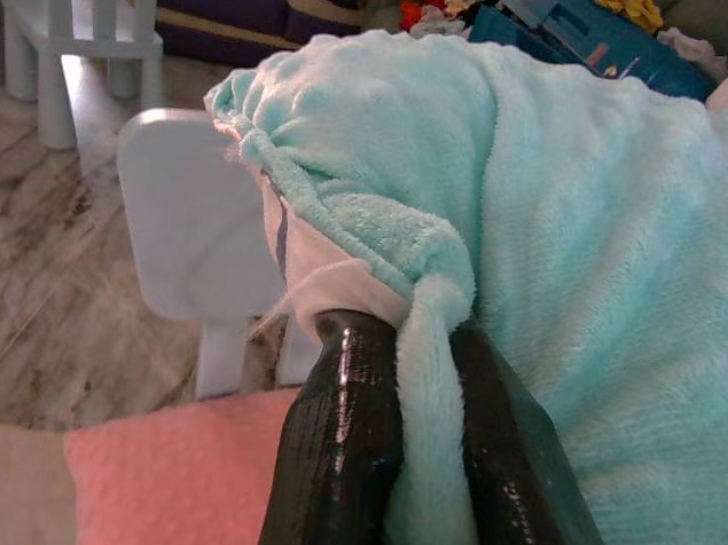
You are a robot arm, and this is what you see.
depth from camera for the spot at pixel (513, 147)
0.118m
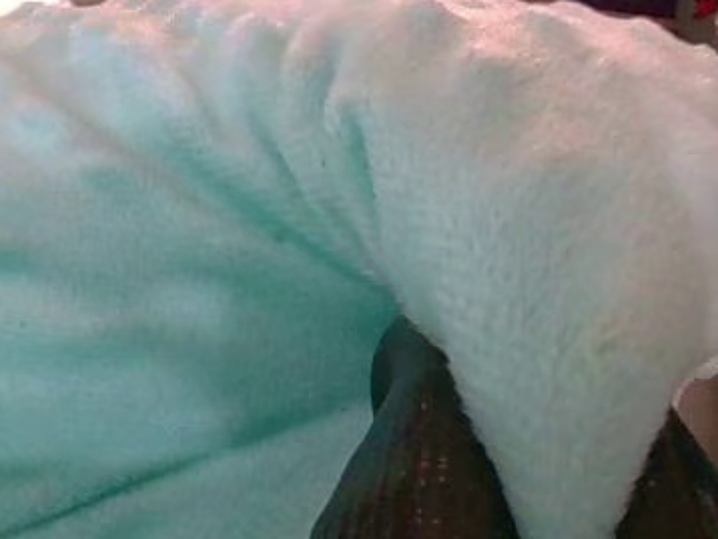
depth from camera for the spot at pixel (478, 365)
0.065m
